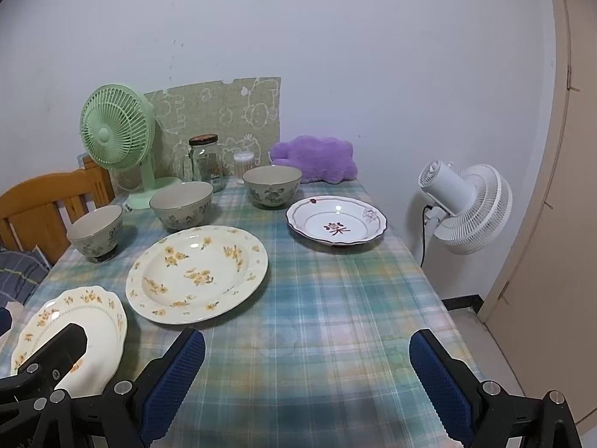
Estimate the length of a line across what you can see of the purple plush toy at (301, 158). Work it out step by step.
Actual size ≈ 21.7 cm
Opposite edges: (270, 158), (353, 160)
Size in the image = √((353 - 270)² + (160 - 158)²) = 83 px
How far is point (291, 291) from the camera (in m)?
0.352
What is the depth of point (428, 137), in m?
0.707
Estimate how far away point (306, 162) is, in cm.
63.7
